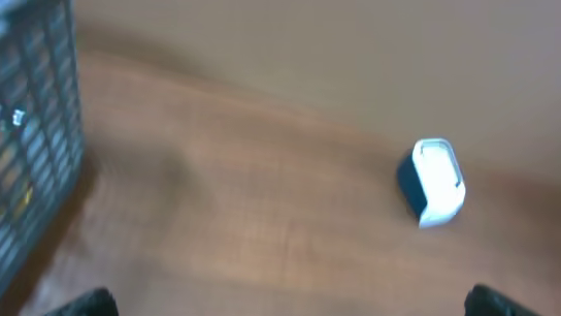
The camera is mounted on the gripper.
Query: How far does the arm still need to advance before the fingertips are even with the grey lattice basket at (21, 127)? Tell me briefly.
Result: That'd be 19.8 cm.
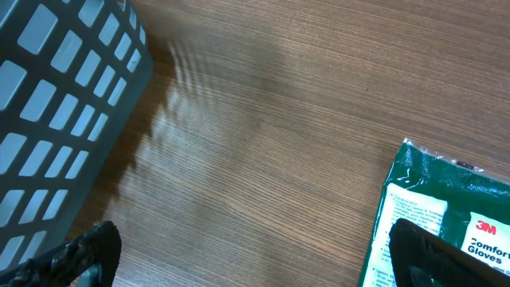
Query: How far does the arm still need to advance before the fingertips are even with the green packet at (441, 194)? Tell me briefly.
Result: That'd be 12.0 cm.
